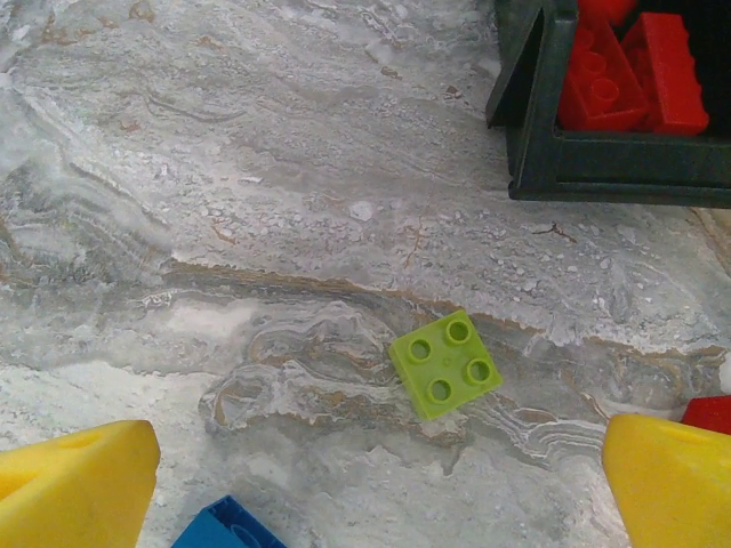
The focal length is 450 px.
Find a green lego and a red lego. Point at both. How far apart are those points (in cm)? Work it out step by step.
Green lego: pixel (446, 365), depth: about 16.7 cm
Red lego: pixel (660, 59), depth: about 20.2 cm
Gap across the image: about 16.8 cm
Depth gap = 20.2 - 16.7 = 3.5 cm
Straight-line distance = sqrt(gap across the image^2 + depth gap^2) = sqrt(16.8^2 + 3.5^2) = 17.2 cm
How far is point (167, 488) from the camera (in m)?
0.166
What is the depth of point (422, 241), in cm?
20.4
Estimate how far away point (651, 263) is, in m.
0.206
